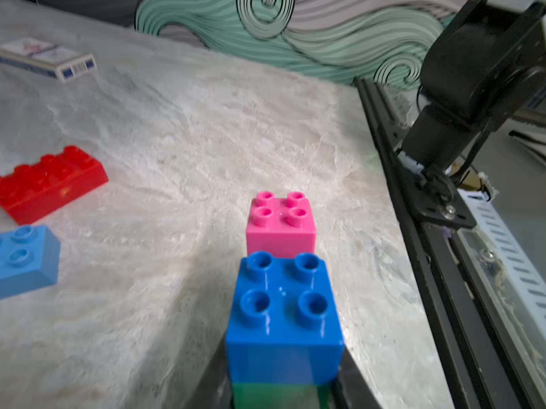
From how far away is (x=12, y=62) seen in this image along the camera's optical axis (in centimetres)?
30.7

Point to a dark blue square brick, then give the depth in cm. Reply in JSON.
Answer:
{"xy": [283, 318], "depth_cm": 6.5}

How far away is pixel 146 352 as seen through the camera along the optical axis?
0.130 m

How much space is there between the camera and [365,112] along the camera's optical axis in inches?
16.29

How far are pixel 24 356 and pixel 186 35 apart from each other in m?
0.590

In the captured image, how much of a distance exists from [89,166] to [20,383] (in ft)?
0.443

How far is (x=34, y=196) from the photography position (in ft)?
0.540

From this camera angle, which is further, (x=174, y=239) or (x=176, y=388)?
(x=174, y=239)

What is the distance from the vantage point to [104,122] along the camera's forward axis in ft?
0.848

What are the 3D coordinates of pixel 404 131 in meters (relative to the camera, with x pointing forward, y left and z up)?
(0.358, -0.207, 0.107)

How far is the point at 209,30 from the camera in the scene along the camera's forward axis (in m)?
0.515

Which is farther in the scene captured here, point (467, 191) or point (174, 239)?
point (467, 191)

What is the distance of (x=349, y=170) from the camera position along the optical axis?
272 millimetres

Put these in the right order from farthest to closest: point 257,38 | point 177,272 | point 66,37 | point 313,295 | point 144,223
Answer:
point 257,38 > point 66,37 > point 144,223 > point 177,272 > point 313,295

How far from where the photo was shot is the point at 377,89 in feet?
1.638

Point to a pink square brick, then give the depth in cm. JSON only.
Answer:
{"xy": [279, 223], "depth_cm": 9.9}

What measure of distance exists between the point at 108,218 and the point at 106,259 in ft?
0.115

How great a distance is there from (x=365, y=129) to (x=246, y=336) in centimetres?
36.2

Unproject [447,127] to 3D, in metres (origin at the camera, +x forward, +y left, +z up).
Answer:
(0.242, -0.187, 0.077)
